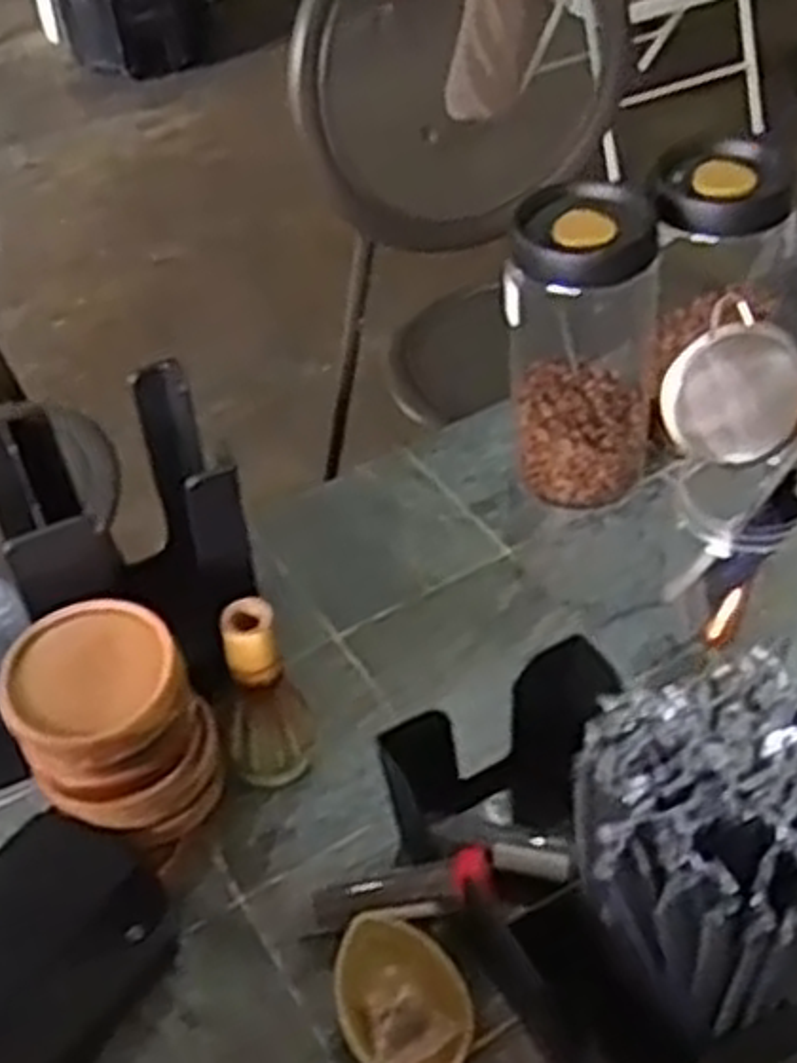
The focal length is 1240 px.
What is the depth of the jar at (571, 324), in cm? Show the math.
Opposite edges: (581, 179), (579, 510)
True size ≈ 24.0 cm
Apparent size = √((581 − 579)² + (510 − 179)²) = 331 px
Depth = focal length × true size ÷ apparent size = 1240 × 24.0 ÷ 331 = 89.9 cm
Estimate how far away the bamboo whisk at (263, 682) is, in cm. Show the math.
Opposite edges: (259, 596), (274, 788)
True size ≈ 11.8 cm
Apparent size = √((274 − 259)² + (788 − 596)²) = 193 px
Depth = focal length × true size ÷ apparent size = 1240 × 11.8 ÷ 193 = 75.8 cm
